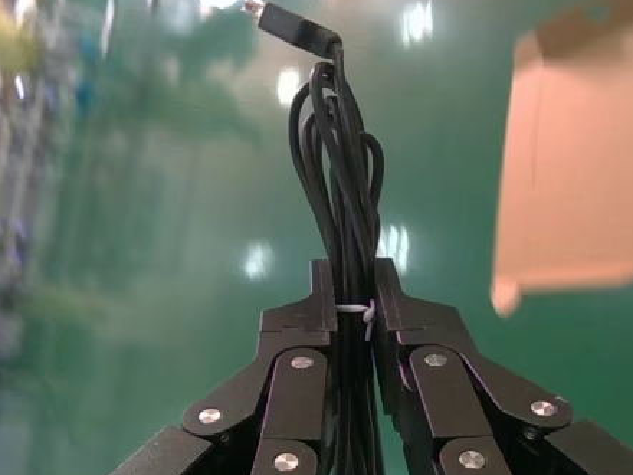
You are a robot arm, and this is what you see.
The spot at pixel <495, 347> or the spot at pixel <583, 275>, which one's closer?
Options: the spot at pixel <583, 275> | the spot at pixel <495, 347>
the spot at pixel <583, 275>
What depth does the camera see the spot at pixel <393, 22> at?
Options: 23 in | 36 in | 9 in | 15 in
36 in
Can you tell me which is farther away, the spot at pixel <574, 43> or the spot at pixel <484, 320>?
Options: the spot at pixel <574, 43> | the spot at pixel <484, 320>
the spot at pixel <484, 320>
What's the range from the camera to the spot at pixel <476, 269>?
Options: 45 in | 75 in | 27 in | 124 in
27 in
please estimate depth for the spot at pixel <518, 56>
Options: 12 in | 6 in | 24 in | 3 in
24 in
